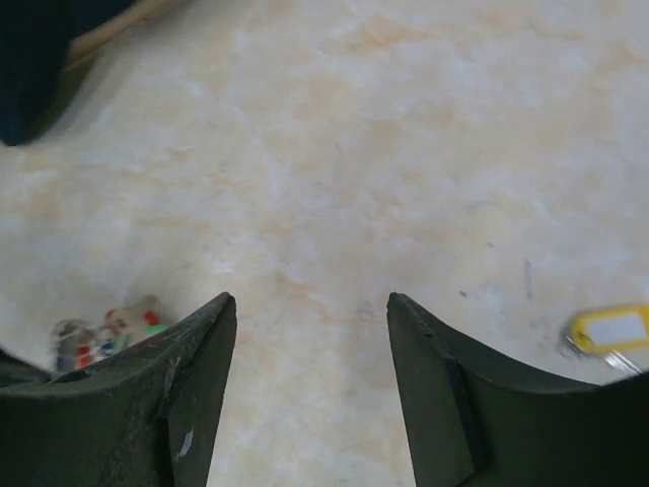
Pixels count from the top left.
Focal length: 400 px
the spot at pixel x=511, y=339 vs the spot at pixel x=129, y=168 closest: the spot at pixel x=511, y=339
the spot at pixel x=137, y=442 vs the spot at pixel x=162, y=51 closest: the spot at pixel x=137, y=442
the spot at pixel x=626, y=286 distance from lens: 227 mm
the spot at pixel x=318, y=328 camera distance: 263 mm
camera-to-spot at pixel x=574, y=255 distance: 237 mm
